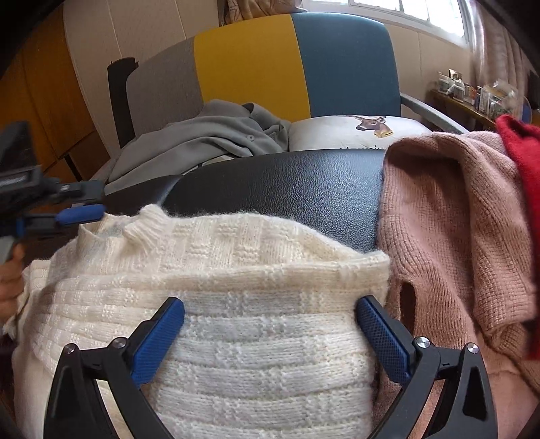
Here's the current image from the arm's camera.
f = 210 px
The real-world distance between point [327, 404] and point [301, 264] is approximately 76 millimetres.
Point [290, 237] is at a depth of 134 millimetres.
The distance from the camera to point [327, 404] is 67 millimetres.
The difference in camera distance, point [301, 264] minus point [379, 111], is -439 millimetres.
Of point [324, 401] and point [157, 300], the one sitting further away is point [157, 300].
